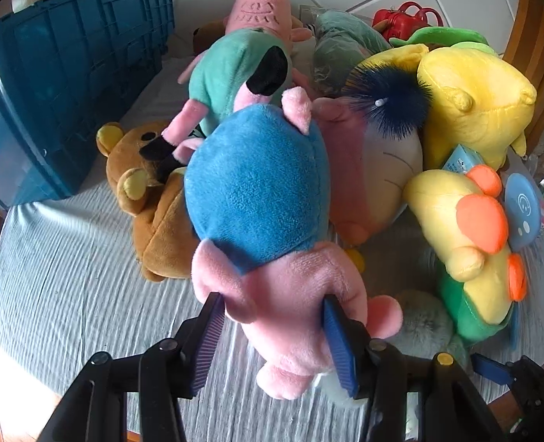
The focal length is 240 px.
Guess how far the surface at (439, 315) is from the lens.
About 15 centimeters
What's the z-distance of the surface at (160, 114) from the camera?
About 40 centimeters
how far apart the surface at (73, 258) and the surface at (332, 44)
About 45 centimeters
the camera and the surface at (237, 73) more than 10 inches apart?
No
